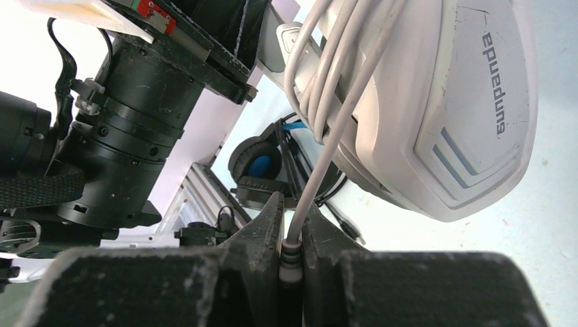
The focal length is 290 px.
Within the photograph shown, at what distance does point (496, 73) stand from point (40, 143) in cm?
20.3

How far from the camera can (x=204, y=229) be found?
0.499m

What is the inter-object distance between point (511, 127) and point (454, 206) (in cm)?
3.7

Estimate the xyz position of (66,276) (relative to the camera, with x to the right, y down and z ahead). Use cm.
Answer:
(-2.5, 1.3, 3.3)

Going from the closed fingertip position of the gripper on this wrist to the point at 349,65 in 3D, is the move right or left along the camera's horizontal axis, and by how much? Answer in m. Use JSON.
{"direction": "right", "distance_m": 0.020}

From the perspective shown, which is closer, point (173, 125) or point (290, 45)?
point (290, 45)

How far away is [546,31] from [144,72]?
444mm

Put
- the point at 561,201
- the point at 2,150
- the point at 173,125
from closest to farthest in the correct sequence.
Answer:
1. the point at 2,150
2. the point at 173,125
3. the point at 561,201

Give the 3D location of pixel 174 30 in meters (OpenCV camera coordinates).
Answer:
(-0.058, -0.066, 0.145)

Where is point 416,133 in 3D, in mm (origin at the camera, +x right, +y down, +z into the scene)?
(42, -10, 98)

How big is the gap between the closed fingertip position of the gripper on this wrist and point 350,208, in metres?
0.326

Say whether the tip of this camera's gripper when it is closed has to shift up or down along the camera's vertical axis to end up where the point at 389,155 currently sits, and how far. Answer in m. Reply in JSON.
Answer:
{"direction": "up", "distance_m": 0.021}

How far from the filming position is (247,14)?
20.3 centimetres

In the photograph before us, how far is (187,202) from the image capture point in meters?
0.752

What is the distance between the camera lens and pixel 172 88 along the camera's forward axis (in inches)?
6.58

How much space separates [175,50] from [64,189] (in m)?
0.095

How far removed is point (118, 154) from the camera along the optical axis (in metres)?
0.163

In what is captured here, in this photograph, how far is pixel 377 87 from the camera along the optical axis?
0.313 feet

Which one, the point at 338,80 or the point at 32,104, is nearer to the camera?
the point at 338,80

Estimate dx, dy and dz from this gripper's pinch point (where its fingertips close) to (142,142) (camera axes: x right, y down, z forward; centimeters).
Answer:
(-8.5, -3.0, 1.8)

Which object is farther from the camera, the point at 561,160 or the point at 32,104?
the point at 561,160

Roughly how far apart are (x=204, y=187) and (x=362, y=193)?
42.4 cm

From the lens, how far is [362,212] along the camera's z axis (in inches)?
17.44

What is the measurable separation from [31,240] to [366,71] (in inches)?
8.61

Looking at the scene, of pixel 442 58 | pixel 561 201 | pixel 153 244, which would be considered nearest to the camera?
pixel 442 58

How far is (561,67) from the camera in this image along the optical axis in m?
0.331

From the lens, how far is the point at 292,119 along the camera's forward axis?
1.774ft
